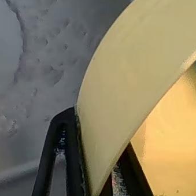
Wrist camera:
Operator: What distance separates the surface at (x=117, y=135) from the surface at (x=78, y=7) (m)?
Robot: 0.399 metres
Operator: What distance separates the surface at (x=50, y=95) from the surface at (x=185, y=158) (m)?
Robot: 0.292 metres
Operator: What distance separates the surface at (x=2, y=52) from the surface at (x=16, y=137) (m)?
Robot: 0.099 metres
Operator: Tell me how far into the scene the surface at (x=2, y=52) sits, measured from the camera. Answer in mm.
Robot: 430 millimetres
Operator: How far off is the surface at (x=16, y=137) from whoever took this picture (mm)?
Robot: 422 millimetres
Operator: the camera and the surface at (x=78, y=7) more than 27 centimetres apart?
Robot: yes
